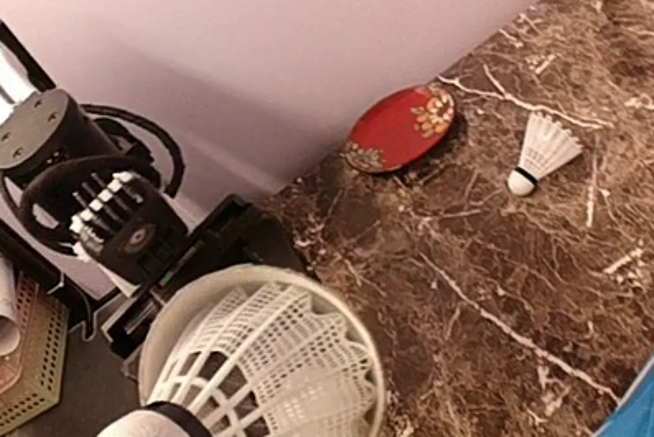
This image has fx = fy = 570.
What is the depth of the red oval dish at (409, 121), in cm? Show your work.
Physical size ≈ 15.9 cm
Edges: (344, 156), (453, 102)
Size in pixels = sqrt((453 - 344)^2 + (156 - 102)^2) = 122 px
Distance from the camera = focal length * physical size / size in pixels = 570 * 15.9 / 122 = 74.3 cm
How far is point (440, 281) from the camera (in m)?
0.53
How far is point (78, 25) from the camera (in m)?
0.66
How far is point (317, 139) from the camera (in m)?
0.83
